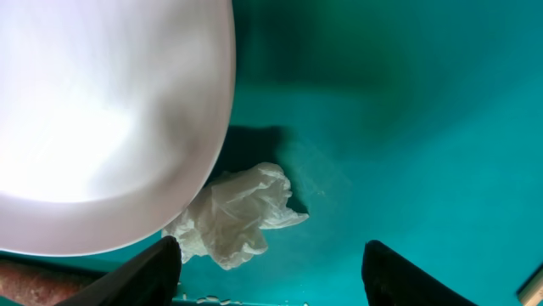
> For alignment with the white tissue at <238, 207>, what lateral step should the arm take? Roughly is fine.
Maybe 1 centimetre left.
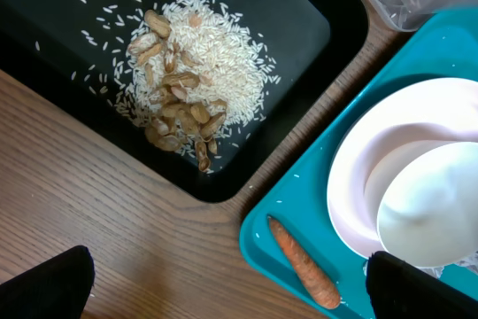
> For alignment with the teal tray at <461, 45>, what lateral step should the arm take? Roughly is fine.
Maybe 20 centimetres right.
